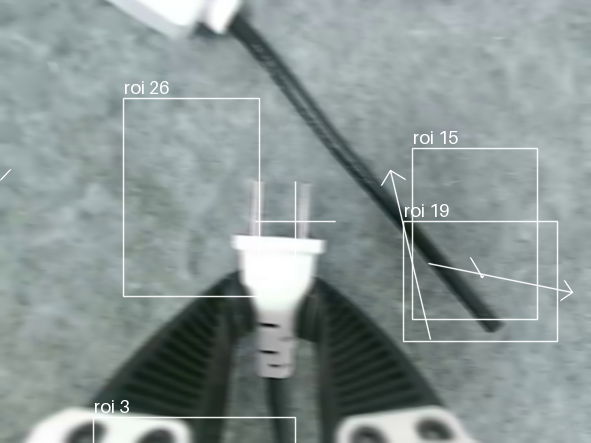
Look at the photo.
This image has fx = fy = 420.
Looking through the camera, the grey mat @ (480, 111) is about 15.8 centimetres away.
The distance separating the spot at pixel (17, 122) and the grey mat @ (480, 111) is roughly 15.3 centimetres.
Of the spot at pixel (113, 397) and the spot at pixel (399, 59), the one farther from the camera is the spot at pixel (399, 59).
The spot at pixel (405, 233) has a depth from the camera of 14.9 centimetres.
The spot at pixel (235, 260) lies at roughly 13.3 centimetres from the camera.
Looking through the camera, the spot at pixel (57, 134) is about 11.8 centimetres away.
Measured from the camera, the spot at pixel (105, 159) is 12.2 centimetres away.
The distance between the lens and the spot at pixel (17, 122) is 11.5 centimetres.
